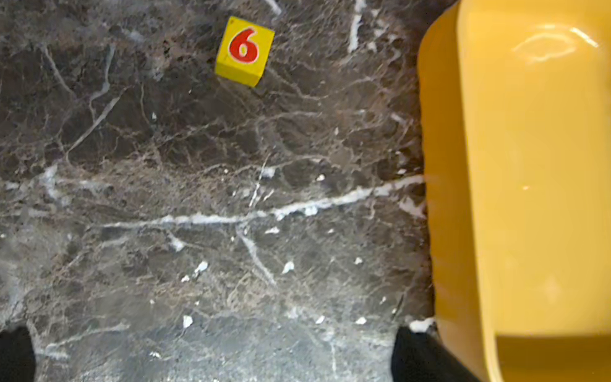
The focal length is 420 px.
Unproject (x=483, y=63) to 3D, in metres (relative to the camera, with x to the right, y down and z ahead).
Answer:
(0.118, -0.084, 0.305)

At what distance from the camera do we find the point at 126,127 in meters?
0.247

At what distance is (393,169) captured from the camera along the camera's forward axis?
29.2 centimetres

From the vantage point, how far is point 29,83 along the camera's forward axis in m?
0.231

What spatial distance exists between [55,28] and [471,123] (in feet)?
0.828

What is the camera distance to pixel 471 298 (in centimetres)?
23.7

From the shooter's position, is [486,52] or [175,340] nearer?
[175,340]

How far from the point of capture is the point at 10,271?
23.0 cm

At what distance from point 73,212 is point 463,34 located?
243mm

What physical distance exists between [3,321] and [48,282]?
3.2 centimetres

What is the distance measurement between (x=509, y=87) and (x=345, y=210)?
13.9 centimetres

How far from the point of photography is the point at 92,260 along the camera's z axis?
0.795ft

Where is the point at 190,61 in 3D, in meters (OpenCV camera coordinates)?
(-0.076, -0.080, 0.258)

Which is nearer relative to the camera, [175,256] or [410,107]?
[175,256]

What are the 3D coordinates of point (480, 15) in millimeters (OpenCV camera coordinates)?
(117, -114, 299)

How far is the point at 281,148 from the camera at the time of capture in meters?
0.273

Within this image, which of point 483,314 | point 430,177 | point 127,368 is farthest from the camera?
point 430,177

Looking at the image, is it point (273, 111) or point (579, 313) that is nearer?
point (273, 111)

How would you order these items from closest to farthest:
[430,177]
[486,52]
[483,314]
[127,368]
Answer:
[483,314]
[127,368]
[430,177]
[486,52]

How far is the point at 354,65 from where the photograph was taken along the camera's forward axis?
28.7cm

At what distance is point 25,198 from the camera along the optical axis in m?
0.231

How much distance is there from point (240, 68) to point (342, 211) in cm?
10.8

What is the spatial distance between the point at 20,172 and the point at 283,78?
0.178 metres
